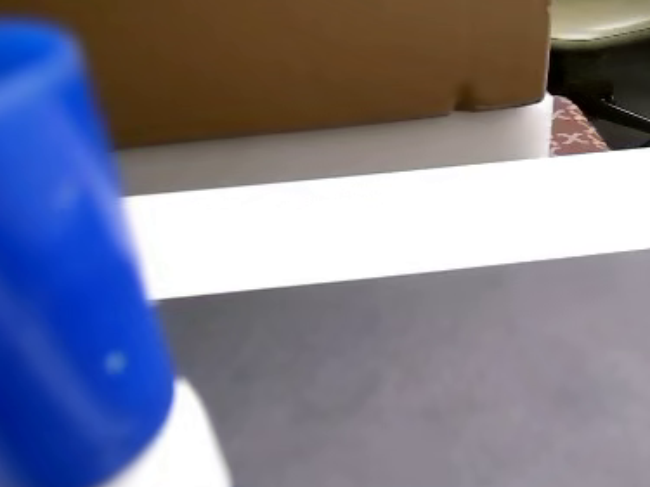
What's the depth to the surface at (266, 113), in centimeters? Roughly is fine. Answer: Roughly 38 centimeters
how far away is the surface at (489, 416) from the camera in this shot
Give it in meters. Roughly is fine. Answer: Roughly 0.15 meters
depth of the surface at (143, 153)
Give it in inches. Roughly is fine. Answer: Roughly 16 inches
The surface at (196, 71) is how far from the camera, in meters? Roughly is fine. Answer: Roughly 0.36 meters
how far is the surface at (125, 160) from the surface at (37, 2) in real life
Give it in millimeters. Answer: Roughly 94 millimeters
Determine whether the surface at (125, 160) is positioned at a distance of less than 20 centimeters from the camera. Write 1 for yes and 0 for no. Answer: 0
